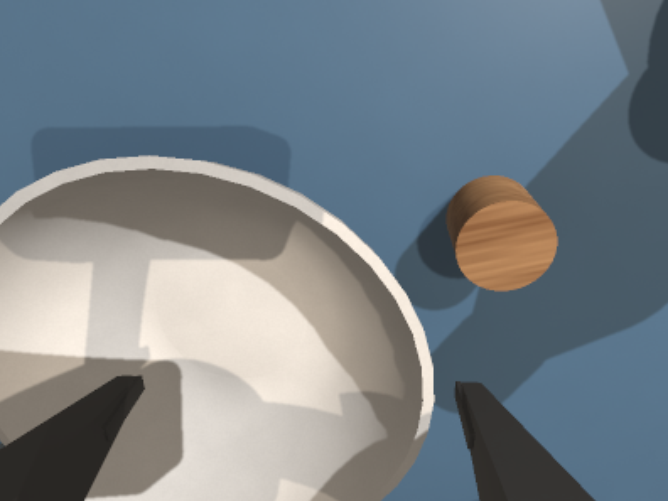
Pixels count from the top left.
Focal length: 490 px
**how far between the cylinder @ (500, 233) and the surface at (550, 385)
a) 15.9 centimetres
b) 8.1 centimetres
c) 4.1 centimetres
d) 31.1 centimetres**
b) 8.1 centimetres

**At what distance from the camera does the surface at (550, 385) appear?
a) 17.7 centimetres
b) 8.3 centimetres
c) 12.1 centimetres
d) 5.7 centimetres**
a) 17.7 centimetres

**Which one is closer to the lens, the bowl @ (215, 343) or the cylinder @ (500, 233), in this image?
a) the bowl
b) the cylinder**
b) the cylinder

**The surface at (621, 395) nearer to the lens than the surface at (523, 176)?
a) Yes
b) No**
b) No

